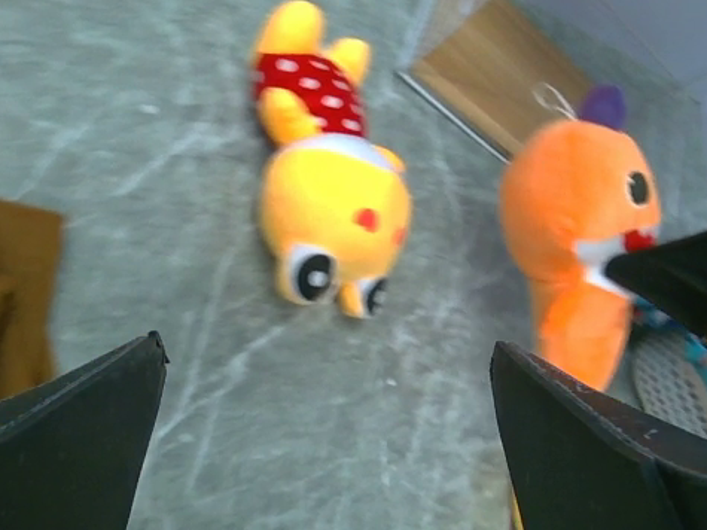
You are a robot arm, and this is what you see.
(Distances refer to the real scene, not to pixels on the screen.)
the spot at pixel [55, 188] → the spot at pixel [642, 247] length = 365 millimeters
distance from the spot at pixel [54, 67] to the spot at pixel [468, 69] = 369 millimeters
the spot at pixel [463, 27] distance from lens = 586 millimeters
the spot at pixel [468, 69] distance from viewpoint = 570 millimeters
the spot at pixel [314, 523] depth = 372 millimeters
the spot at pixel [642, 247] range from camera = 375 millimeters
viewer distance to the spot at pixel [54, 67] = 361 millimeters
